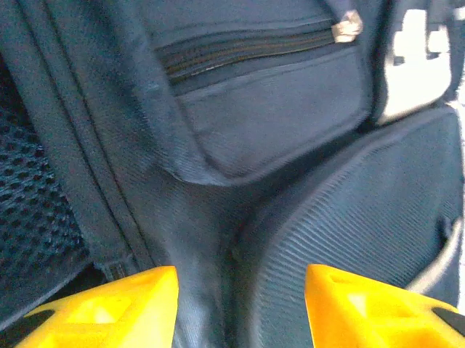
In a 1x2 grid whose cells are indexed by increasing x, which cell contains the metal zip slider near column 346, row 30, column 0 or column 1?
column 1

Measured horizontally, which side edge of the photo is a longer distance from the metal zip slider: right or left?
left

